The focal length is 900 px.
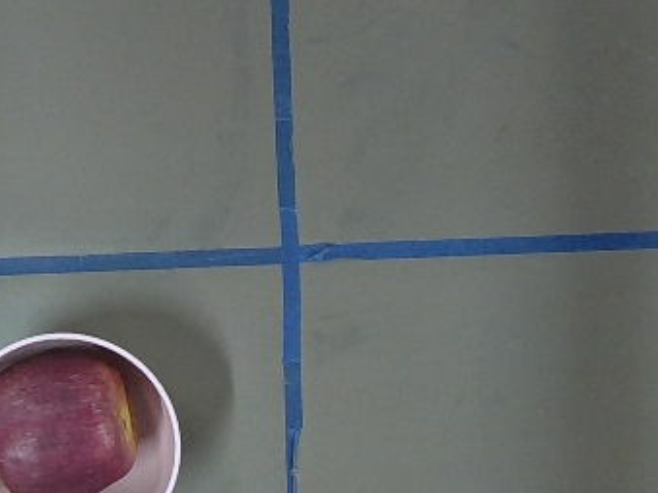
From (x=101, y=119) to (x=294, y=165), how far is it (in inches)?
4.33

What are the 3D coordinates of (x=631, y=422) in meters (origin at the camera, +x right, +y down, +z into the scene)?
(0.177, 0.103, 0.538)

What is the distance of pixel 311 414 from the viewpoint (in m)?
0.517

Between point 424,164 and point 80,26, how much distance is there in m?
0.206

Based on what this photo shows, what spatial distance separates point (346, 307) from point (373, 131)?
0.331 ft

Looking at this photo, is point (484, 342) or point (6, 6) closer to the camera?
point (6, 6)

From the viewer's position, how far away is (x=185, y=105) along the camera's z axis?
50.2 centimetres

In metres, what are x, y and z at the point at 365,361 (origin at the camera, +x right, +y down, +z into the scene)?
(0.021, 0.067, 0.519)

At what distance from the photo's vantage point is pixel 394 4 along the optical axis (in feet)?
1.684

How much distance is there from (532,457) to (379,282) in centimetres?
13.7

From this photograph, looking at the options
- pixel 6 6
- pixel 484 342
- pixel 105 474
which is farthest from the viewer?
pixel 484 342

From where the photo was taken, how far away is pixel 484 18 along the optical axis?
1.704ft

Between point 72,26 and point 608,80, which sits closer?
point 72,26

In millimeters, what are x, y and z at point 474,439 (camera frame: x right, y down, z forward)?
(84, 113, 528)

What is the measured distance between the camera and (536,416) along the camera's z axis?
531mm

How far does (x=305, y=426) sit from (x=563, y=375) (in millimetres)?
153

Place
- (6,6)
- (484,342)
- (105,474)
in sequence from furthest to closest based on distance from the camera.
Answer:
(484,342) → (6,6) → (105,474)

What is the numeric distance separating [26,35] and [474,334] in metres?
0.302

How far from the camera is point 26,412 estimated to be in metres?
0.442

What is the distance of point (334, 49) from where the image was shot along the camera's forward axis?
0.510 meters

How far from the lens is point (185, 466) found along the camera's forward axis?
0.511 meters

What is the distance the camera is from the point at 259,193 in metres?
0.509
